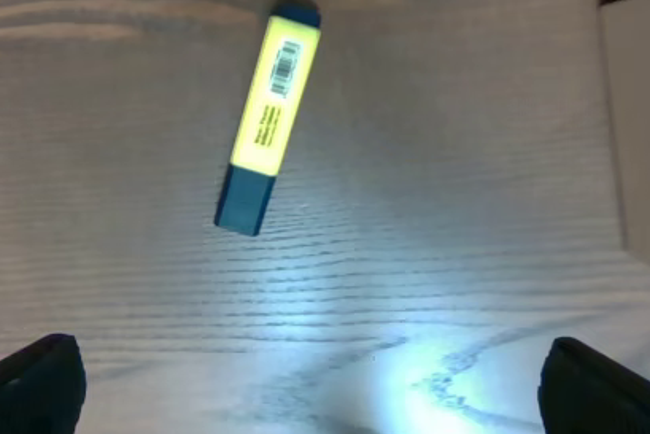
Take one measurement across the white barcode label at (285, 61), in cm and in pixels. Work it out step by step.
Physical size ≈ 2.6 cm
Endpoints: (277, 94), (291, 42)
Apparent size = sqrt((291 - 277)^2 + (94 - 42)^2) = 54 px
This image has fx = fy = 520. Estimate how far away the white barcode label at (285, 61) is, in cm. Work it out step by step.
Depth = focal length * physical size / apparent size = 520 * 2.6 / 54 = 25.0 cm
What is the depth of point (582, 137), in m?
0.270
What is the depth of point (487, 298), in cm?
28.7
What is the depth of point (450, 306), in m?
0.288
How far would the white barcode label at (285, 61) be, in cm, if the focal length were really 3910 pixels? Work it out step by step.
Depth = focal length * physical size / apparent size = 3910 * 2.6 / 54 = 188.3 cm
